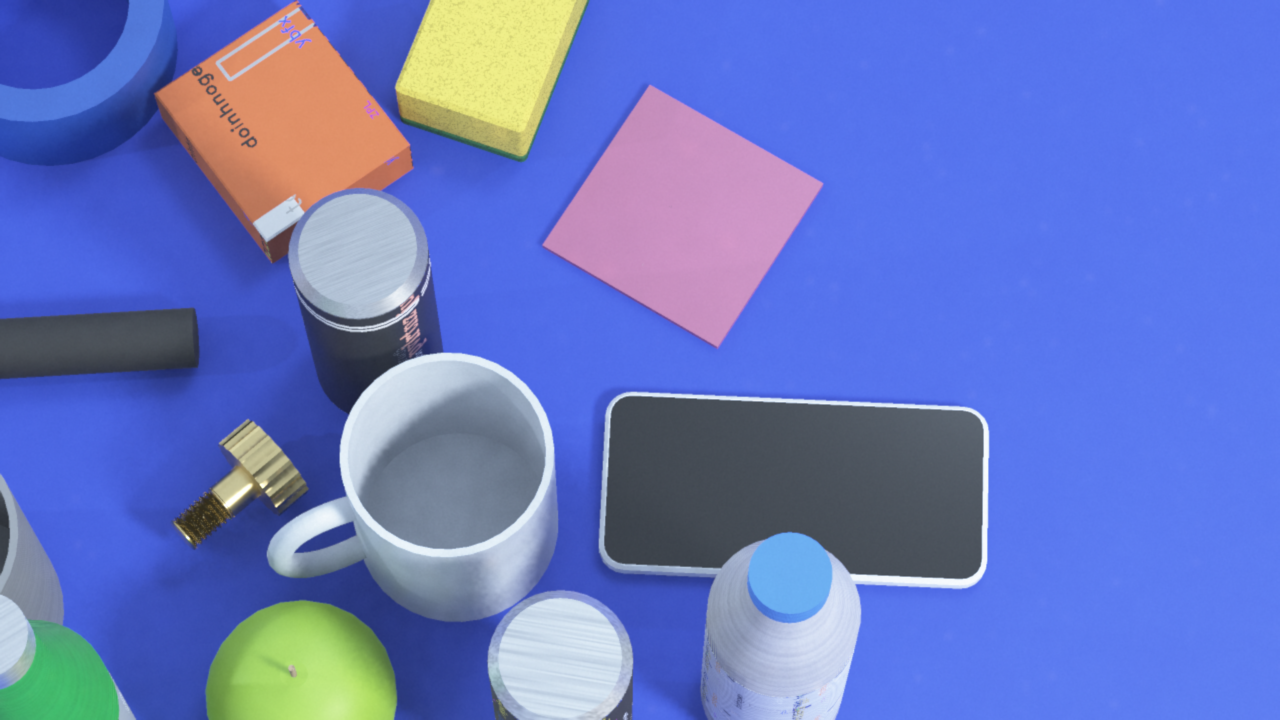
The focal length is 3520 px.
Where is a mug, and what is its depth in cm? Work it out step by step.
Location: (439, 489)
Opposite edges: (340, 454), (557, 517)
Span in the image = sqrt((557 - 340)^2 + (517 - 454)^2) = 226 px
Real span ≈ 9.2 cm
Distance from the camera = focal length * real span / span in the image = 3520 * 9.2 / 226 = 143.3 cm
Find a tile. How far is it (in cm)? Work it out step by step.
Location: (683, 216)
Opposite edges: (596, 165), (770, 266)
Span in the image = sqrt((770 - 596)^2 + (266 - 165)^2) = 201 px
Real span ≈ 8.6 cm
Distance from the camera = focal length * real span / span in the image = 3520 * 8.6 / 201 = 150.6 cm
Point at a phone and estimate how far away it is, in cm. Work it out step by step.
Location: (795, 477)
Opposite edges: (602, 481), (987, 498)
Span in the image = sqrt((987 - 602)^2 + (498 - 481)^2) = 385 px
Real span ≈ 15.7 cm
Distance from the camera = focal length * real span / span in the image = 3520 * 15.7 / 385 = 143.5 cm
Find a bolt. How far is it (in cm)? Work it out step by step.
Location: (243, 484)
Opposite edges: (181, 536), (282, 451)
Span in the image = sqrt((282 - 181)^2 + (536 - 451)^2) = 132 px
Real span ≈ 5.3 cm
Distance from the camera = focal length * real span / span in the image = 3520 * 5.3 / 132 = 141.3 cm
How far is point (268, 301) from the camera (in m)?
1.466
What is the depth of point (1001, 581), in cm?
142.8
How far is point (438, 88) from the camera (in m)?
1.458
